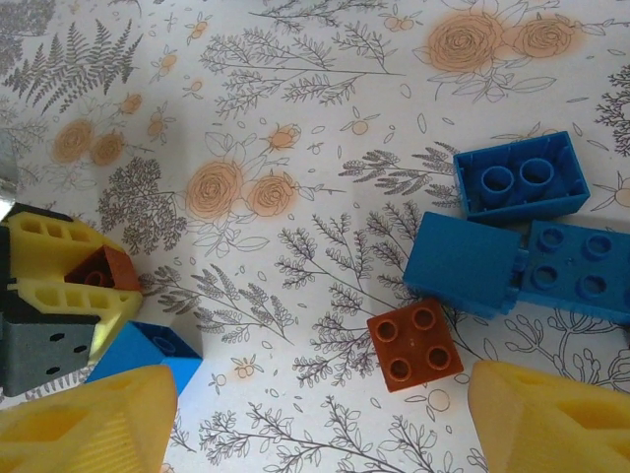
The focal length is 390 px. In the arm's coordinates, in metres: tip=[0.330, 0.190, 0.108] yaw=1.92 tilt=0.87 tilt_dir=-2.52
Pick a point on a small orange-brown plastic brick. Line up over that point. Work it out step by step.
Small orange-brown plastic brick: at (414, 345)
Where the gripper would land: (383, 386)
Gap right in the picture ≈ 0.018 m
Gap up in the picture ≈ 0.015 m
Picture right, in the arm's axes = (cos(yaw), sin(yaw)) = (cos(1.92), sin(1.92)) = (-0.342, 0.940)
Picture up, in the arm's axes = (-sin(yaw), cos(yaw)) = (-0.940, -0.342)
Move = gap right * picture right + gap up * picture up = 0.018 * (-0.342, 0.940) + 0.015 * (-0.940, -0.342) = (-0.020, 0.012) m
Goal = tip + move = (0.330, 0.190) + (-0.020, 0.012) = (0.310, 0.202) m
Length of the move = sqrt((-0.020)^2 + 0.012^2) = 0.023 m
Lined up before the move (within 0.02 m)? 0.023 >= 0.02, so no
